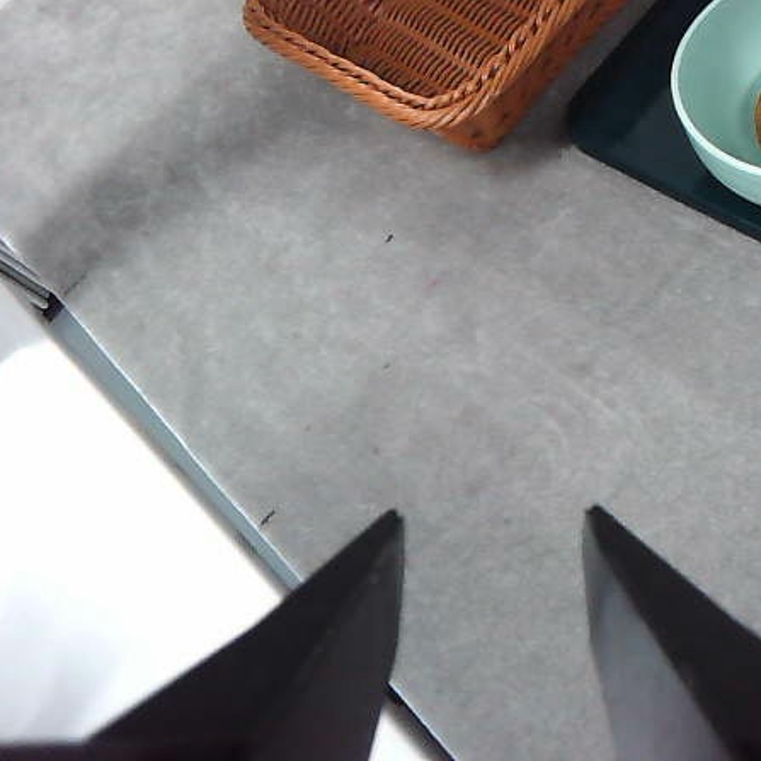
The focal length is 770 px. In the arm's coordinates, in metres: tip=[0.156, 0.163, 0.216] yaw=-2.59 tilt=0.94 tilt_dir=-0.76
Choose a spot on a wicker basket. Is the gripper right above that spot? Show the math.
Wicker basket: pixel (445, 36)
Where the gripper would land: (668, 683)
Offset right in the picture ≈ -0.087 m
Offset up in the picture ≈ 0.353 m
Picture right, in the arm's axes = (cos(yaw), sin(yaw)) = (cos(-2.59), sin(-2.59)) = (-0.852, -0.524)
Picture up, in the arm's axes = (-sin(yaw), cos(yaw)) = (0.524, -0.852)
Move = offset right × picture right + offset up × picture up = -0.087 × (-0.852, -0.524) + 0.353 × (0.524, -0.852) = (0.259, -0.255) m
New position = tip + move = (0.156, 0.163) + (0.259, -0.255) = (0.415, -0.092) m
Length of the move = √(0.259² + (-0.255)²) = 0.363 m
Lined up (within 0.02 m)? 0.363 ≥ 0.02, so no
